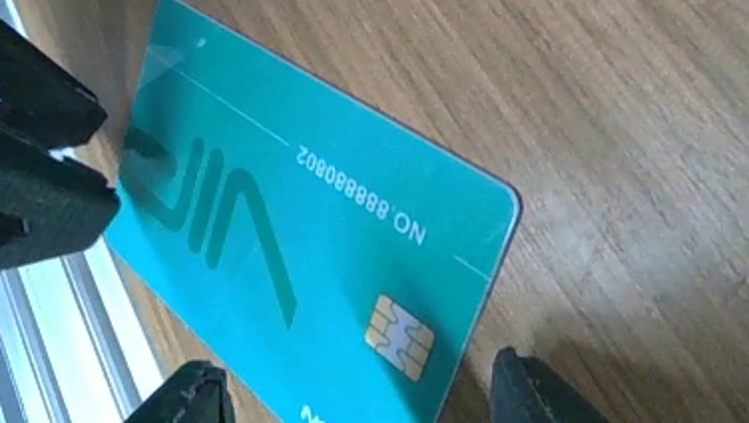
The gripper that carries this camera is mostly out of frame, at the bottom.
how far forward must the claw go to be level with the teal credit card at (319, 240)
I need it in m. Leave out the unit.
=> 0.030
